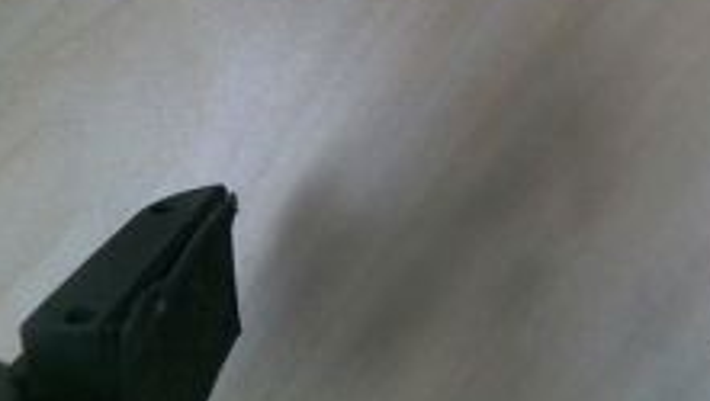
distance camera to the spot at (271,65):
0.132 m
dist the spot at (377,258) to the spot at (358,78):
0.034 m
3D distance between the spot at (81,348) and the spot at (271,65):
0.077 m
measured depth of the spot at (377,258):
0.134 m
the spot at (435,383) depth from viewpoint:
0.136 m
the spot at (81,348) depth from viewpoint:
0.066 m
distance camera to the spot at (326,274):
0.135 m
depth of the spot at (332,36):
0.131 m
